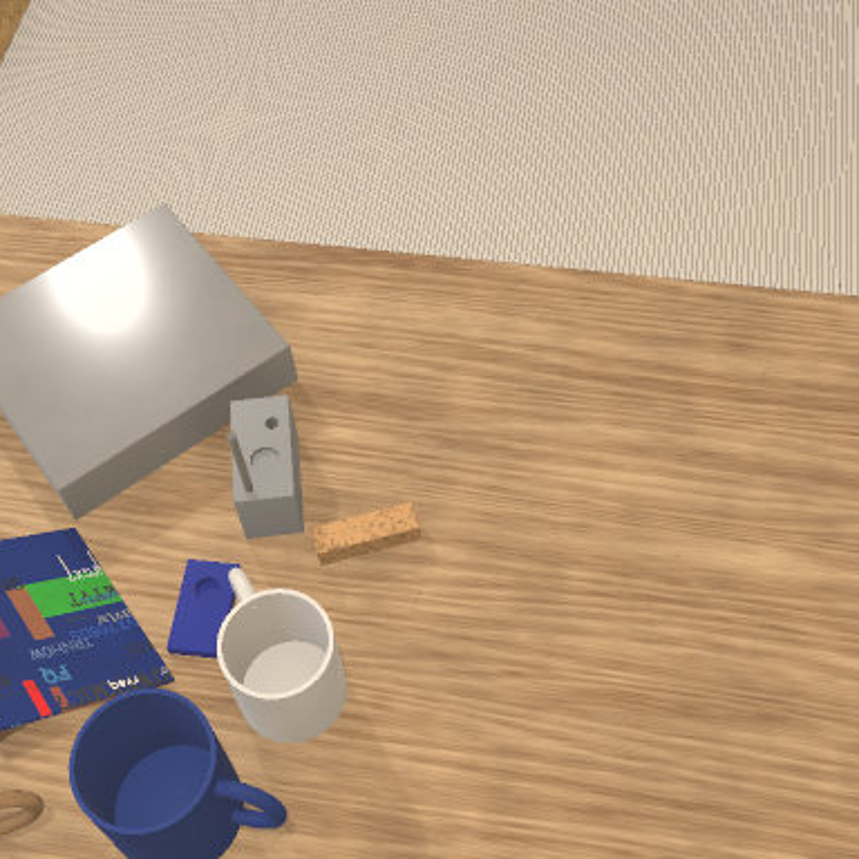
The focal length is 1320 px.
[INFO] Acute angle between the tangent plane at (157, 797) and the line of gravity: 90 deg
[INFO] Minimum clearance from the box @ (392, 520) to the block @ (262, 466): 0.01 metres
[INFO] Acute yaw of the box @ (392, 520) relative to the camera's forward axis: 79 deg
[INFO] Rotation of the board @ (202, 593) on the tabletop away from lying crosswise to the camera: 83 deg
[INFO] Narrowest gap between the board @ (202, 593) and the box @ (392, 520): 0.05 metres
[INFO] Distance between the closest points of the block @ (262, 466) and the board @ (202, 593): 0.02 metres
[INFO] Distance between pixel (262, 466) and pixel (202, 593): 0.10 metres
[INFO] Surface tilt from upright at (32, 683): 52 deg
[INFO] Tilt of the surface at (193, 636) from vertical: 90 deg
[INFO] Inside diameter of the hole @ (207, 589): 0.02 metres
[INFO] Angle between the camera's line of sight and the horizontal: 58 deg
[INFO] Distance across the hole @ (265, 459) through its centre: 0.02 metres
